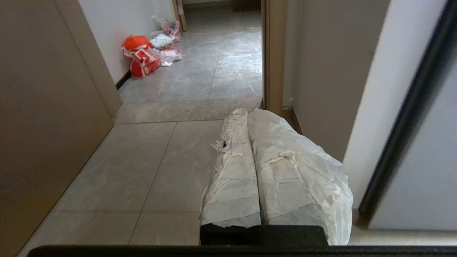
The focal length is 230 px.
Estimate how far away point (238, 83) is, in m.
1.712
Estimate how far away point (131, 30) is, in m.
2.080
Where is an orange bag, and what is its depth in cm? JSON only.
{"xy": [135, 42], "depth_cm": 183.4}
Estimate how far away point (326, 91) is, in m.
0.731
